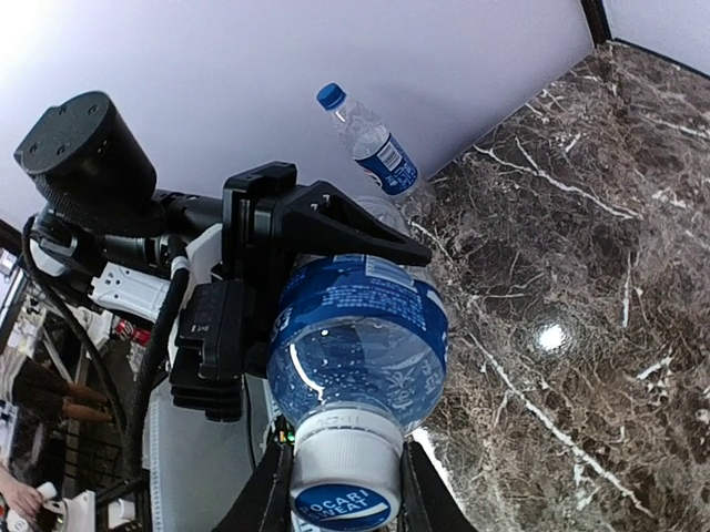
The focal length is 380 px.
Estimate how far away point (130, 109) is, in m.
0.427
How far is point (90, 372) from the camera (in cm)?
295.0
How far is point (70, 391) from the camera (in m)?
2.153
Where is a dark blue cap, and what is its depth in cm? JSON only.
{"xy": [331, 94], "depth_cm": 40.5}
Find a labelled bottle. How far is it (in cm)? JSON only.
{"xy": [366, 137], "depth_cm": 44.3}
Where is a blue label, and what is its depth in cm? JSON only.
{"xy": [391, 166], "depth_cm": 47.1}
